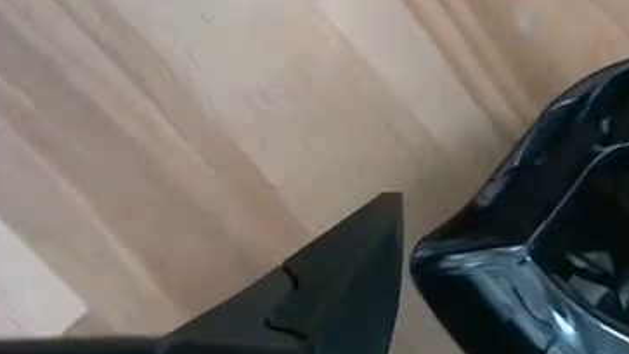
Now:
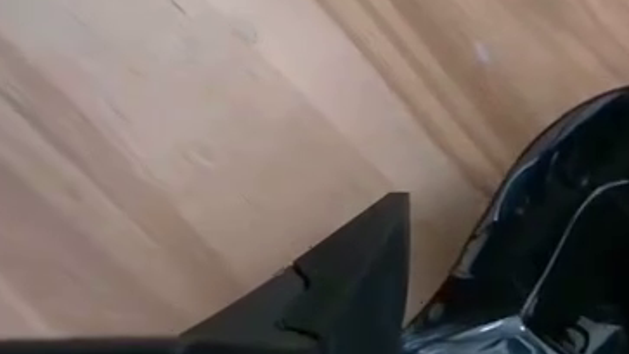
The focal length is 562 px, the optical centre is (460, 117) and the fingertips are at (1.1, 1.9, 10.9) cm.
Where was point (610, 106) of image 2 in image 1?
out of view
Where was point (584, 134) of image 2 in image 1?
[602, 97]
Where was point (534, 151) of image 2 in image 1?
[556, 109]
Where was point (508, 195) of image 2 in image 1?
[529, 145]
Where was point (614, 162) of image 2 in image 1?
out of view
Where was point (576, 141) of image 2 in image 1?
[594, 103]
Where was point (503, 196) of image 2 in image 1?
[524, 146]
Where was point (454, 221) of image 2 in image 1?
[480, 160]
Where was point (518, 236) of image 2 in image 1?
[541, 180]
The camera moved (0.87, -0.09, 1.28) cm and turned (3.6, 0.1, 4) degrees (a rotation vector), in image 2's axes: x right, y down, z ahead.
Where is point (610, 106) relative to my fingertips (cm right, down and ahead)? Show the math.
In image 1: out of view, so can't triangulate
Depth ≈ 11.2 cm
Right of the camera = (x − centre x) × depth / focal length = (610 − 460) × 11.2 / 562 = 3.0 cm
Down from the camera = (y − centre y) × depth / focal length = (106 − 117) × 11.2 / 562 = -0.2 cm
Offset = (right, down, depth) − fingertips = (3.0, -0.2, 11.2) − (1.1, 1.9, 10.9) = (1.9, -2.1, 0.3) cm
Would closing now pinch that exact spot? no
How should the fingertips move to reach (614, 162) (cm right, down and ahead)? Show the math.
In image 1: out of view, so can't triangulate
Depth ≈ 11.0 cm
Right of the camera = (x − centre x) × depth / focal length = (614 − 460) × 11.0 / 562 = 3.0 cm
Down from the camera = (y − centre y) × depth / focal length = (162 − 117) × 11.0 / 562 = 0.9 cm
Offset = (right, down, depth) − fingertips = (3.0, 0.9, 11.0) − (1.1, 1.9, 10.9) = (1.9, -1.0, 0.1) cm
Would closing now pinch that exact spot? yes
